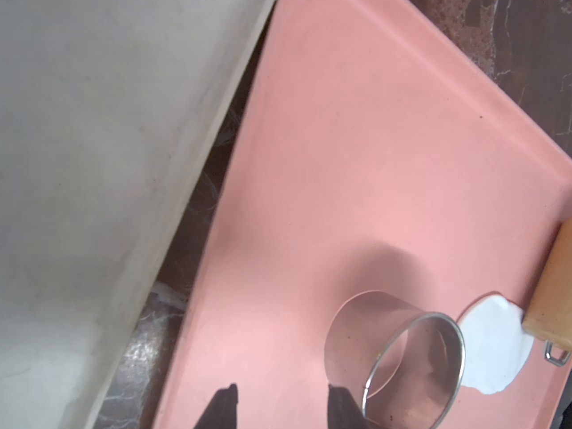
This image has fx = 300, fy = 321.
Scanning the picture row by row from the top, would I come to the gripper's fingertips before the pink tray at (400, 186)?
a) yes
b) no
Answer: b
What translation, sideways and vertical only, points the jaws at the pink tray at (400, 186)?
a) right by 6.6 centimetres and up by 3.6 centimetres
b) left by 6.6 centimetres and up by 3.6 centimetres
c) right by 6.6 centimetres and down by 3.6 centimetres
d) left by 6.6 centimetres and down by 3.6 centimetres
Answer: a
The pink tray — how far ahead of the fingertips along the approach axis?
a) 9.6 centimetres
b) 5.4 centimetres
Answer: a
